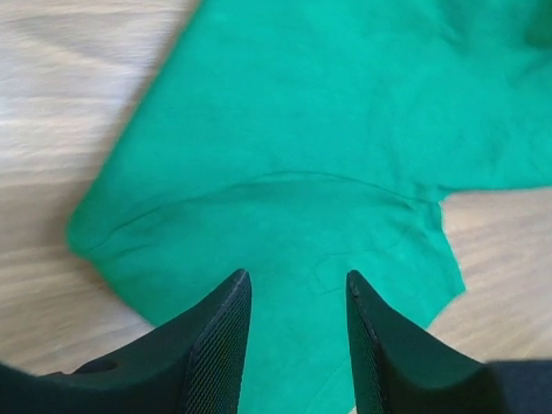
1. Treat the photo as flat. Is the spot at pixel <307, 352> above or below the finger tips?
below
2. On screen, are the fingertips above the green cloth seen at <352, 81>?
no
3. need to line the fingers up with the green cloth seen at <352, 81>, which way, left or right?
right
